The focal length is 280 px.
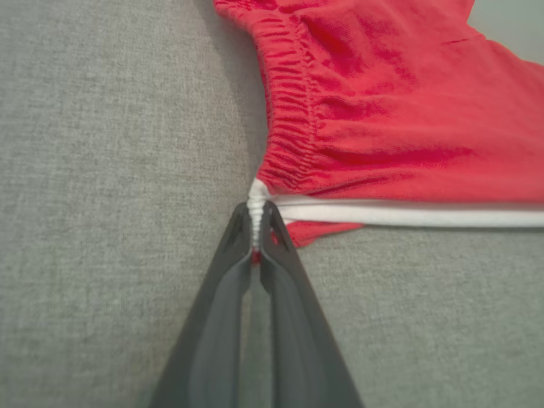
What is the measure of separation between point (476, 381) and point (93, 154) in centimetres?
16.1

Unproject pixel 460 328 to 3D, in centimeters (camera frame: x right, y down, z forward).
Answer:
(7.1, 4.7, 11.0)

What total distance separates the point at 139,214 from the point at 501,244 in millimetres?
154

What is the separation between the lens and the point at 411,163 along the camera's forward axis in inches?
5.17

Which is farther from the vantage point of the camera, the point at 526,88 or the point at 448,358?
the point at 526,88

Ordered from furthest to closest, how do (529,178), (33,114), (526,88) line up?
(526,88)
(529,178)
(33,114)

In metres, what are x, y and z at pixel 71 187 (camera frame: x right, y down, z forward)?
(-0.066, -0.006, 0.084)

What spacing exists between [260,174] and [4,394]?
97 mm

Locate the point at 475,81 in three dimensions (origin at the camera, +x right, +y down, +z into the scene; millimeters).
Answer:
(130, -79, 181)

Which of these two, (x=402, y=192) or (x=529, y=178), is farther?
(x=529, y=178)

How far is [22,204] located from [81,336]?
4.5 cm

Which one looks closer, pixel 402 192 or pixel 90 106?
pixel 90 106

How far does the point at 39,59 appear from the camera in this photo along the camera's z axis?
0.328 feet

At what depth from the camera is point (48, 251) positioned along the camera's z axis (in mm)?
76

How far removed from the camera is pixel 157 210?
0.090 m

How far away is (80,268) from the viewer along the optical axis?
77mm

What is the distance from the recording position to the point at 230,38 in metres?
0.137

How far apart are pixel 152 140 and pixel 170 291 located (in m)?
0.055

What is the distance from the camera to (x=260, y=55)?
0.124 m

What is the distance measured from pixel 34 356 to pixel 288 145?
0.337 feet

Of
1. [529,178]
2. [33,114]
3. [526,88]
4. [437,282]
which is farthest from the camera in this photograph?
[526,88]

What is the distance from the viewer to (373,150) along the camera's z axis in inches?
4.75

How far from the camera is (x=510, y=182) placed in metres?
0.143
